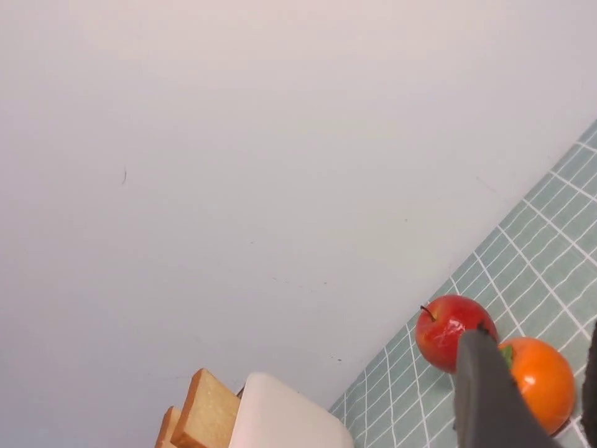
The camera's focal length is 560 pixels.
1. Which sits closer to the camera, point 446,165 or point 466,425, in this frame? Answer in JSON.
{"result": "point 466,425"}
2. From point 275,370, how far is point 81,152 (inches)? Answer in JSON.
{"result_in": 16.9}
3. Does the gap between the lens and point 524,154 exceed 50 in? Answer in JSON.
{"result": false}
4. depth of point 228,251
In inches, please. Answer in JSON.
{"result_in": 32.7}
5. I'm wondering how far point 446,165 is from point 228,251. In inches, please. Answer in JSON.
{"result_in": 13.2}
